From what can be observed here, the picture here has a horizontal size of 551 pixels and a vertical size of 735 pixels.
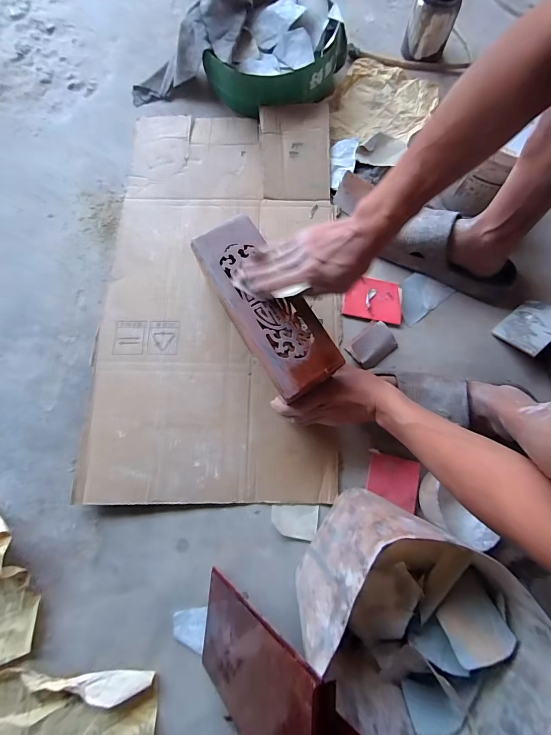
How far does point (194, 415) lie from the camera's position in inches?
21.74

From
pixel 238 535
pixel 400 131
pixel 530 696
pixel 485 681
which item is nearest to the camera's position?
pixel 530 696

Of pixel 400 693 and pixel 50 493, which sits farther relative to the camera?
pixel 50 493

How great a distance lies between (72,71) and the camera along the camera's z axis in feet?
2.23

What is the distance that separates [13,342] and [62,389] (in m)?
0.12

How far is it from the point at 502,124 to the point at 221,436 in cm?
51.1

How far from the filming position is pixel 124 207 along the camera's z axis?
61.0 cm

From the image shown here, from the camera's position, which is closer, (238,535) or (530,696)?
(530,696)

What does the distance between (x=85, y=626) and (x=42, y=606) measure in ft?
0.21

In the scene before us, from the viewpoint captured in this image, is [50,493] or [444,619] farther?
[50,493]

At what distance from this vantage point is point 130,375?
557 millimetres

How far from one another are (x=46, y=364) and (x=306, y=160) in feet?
1.90

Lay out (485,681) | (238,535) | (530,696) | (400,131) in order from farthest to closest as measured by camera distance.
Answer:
(400,131) > (238,535) > (485,681) > (530,696)

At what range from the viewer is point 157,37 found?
0.69m

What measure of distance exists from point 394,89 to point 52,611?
3.499ft

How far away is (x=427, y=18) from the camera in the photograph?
57.0cm

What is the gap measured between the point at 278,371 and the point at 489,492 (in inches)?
9.85

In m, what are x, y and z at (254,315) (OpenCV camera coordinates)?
(-0.026, -0.074, 0.455)

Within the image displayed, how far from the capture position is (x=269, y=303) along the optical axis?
45.5cm

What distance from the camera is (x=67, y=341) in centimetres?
58.7

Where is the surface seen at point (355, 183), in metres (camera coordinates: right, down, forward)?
(0.147, -0.339, 0.583)

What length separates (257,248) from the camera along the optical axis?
0.47 meters

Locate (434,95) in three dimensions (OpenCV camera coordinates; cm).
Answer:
(32.6, -55.9, 62.7)
